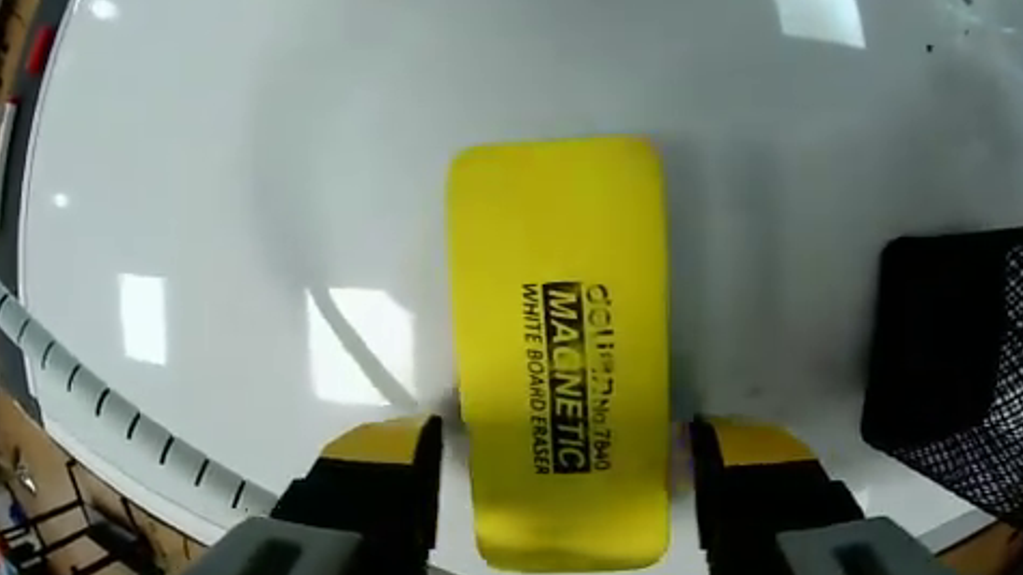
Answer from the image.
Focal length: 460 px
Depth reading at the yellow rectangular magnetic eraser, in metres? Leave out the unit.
0.091
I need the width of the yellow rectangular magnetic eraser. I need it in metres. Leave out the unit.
0.043
